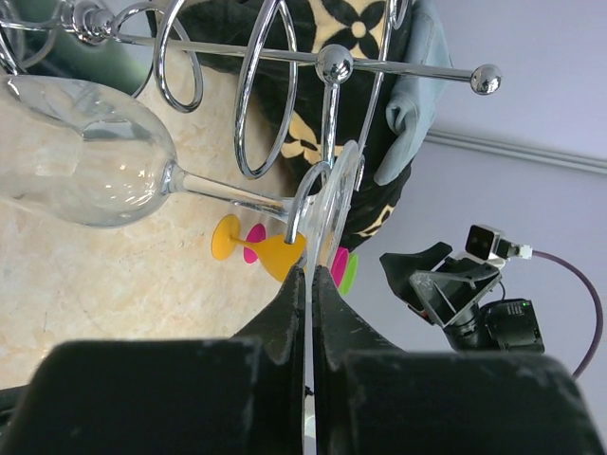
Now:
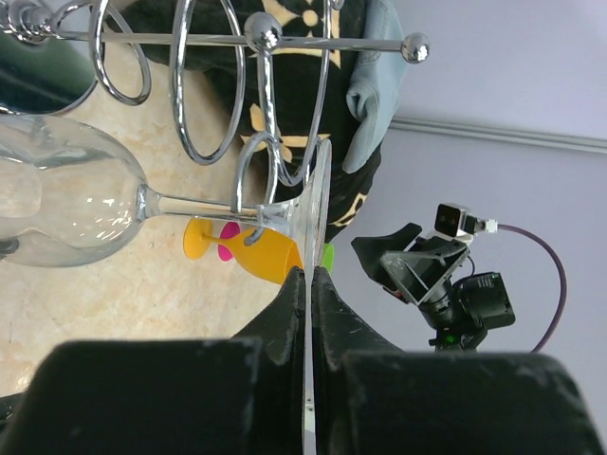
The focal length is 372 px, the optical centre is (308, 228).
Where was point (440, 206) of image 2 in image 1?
[472, 227]
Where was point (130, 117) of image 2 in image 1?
[173, 117]
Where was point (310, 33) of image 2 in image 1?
[357, 45]
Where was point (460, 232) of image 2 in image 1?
[492, 256]
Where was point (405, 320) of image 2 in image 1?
[426, 339]
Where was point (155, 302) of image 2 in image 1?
[179, 300]
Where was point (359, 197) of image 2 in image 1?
[387, 209]
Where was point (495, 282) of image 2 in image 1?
[526, 311]
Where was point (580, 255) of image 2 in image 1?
out of view
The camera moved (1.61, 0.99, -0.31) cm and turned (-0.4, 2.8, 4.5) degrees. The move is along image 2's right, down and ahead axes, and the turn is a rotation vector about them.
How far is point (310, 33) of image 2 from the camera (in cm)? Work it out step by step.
Same point in image 1: (357, 45)
Lens distortion: small
Corrected for the turn = (357, 45) rotated by (0.4, -2.8, -4.5) degrees = (324, 40)
Parallax in x = 324 − 310 = 14 px
Pixels from centre = 324 − 308 = 16 px
Depth = (focal length × move right − pixels from centre × move ahead) ÷ parallax = (372 × 1.61 − 16 × (-0.31)) ÷ 14 = (598.92 − (-4.96)) ÷ 14 = 603.88 ÷ 14 = 43.1 cm
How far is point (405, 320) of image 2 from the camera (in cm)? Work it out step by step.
Same point in image 1: (426, 339)
Lens distortion: small
Corrected for the turn = (426, 339) rotated by (0.4, -2.8, -4.5) degrees = (414, 326)
Parallax in x = 414 − 405 = 9 px, too small to triangulate
Depth ≈ 100.2 cm
